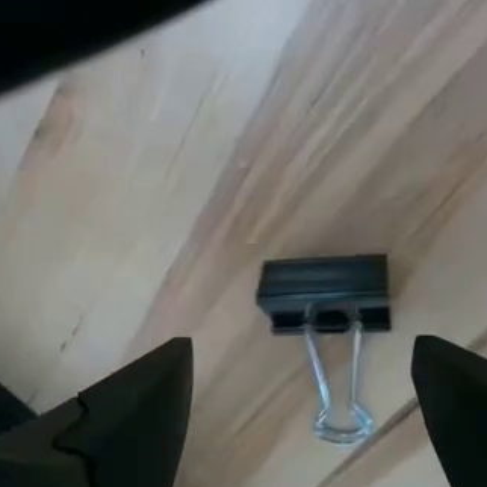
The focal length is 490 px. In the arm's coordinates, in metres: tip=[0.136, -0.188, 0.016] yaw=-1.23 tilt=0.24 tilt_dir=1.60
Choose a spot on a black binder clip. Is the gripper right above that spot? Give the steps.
Black binder clip: at (324, 294)
Spot straight below the gripper: (320, 323)
Offset right in the picture ≈ 0.001 m
Offset up in the picture ≈ 0.009 m
Picture right, in the arm's axes = (cos(yaw), sin(yaw)) = (cos(-1.23), sin(-1.23)) = (0.334, -0.942)
Picture up, in the arm's axes = (-sin(yaw), cos(yaw)) = (0.942, 0.334)
Move = offset right * picture right + offset up * picture up = 0.001 * (0.334, -0.942) + 0.009 * (0.942, 0.334) = (0.009, 0.002) m
Target = tip + move = (0.136, -0.188) + (0.009, 0.002) = (0.145, -0.186) m
Length of the move = sqrt(0.009^2 + 0.002^2) = 0.009 m
Lined up (within 0.02 m)? 0.009 < 0.02, so yes
